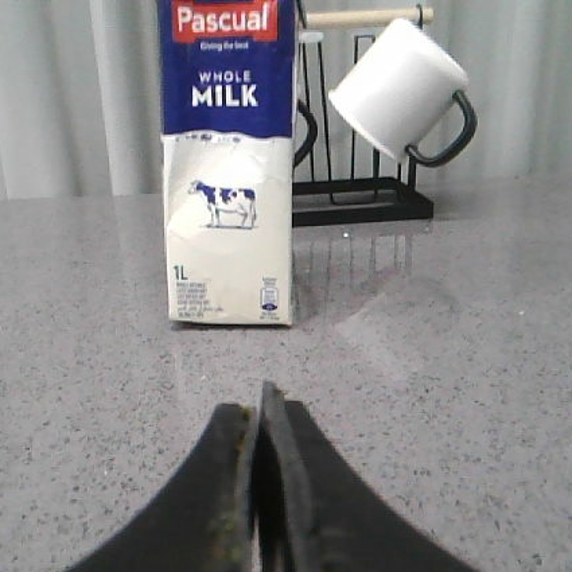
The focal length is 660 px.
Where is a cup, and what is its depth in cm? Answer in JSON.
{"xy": [407, 81], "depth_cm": 53.9}
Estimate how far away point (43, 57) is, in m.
0.72
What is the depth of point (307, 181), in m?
0.75
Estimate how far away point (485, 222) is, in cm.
58.9
